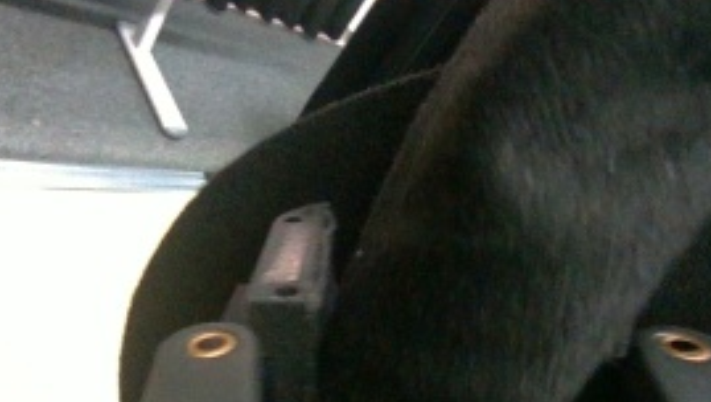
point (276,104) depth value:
80.0 in
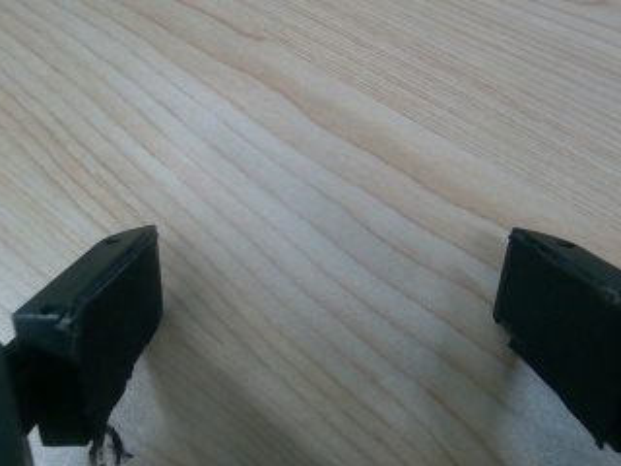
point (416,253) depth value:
4.4 in
